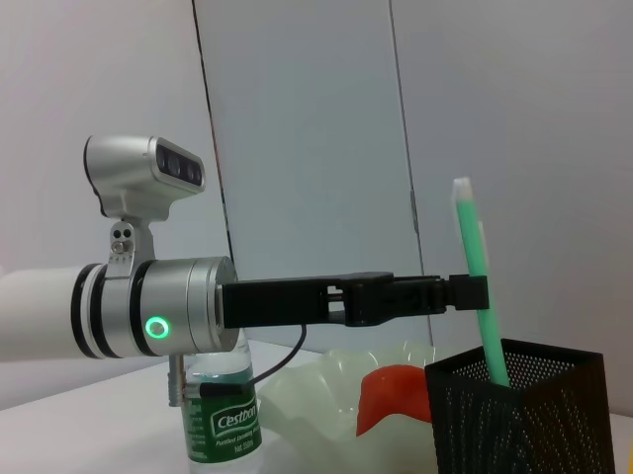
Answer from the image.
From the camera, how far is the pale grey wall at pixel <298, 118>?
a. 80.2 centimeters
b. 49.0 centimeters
a. 80.2 centimeters

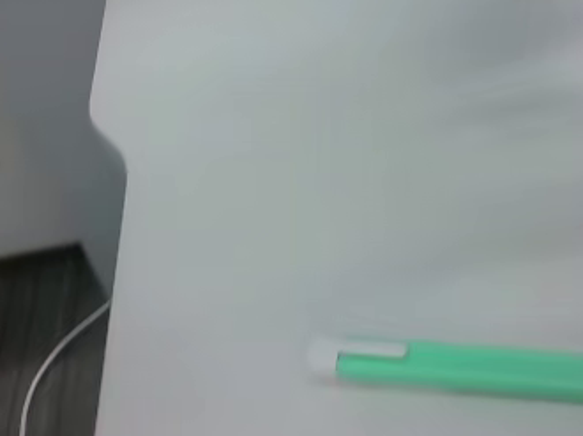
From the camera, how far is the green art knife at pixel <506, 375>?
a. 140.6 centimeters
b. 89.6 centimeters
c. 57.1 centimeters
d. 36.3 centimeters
d. 36.3 centimeters

